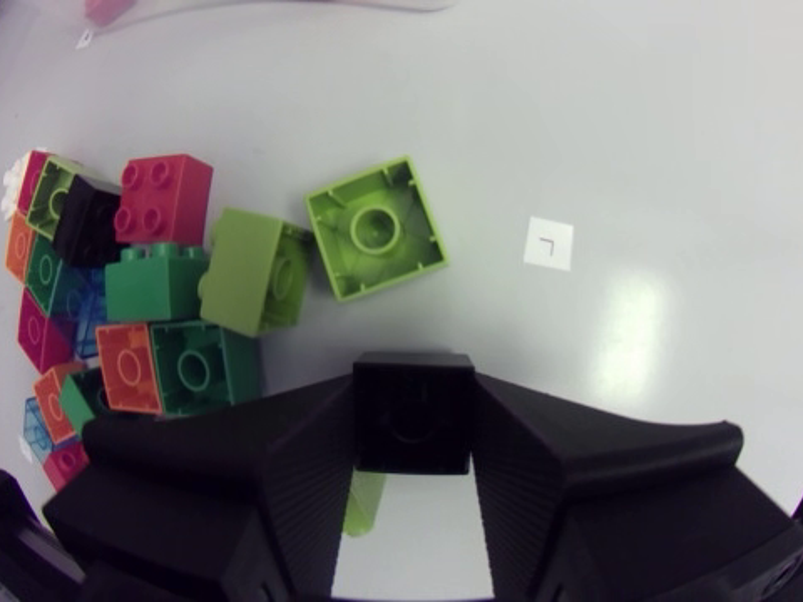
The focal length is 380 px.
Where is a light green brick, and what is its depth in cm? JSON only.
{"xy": [375, 226], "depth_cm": 10.4}
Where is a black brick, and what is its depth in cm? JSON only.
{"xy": [414, 410], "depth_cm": 9.8}
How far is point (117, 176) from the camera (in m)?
0.128
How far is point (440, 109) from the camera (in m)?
0.120
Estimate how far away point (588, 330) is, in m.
0.117
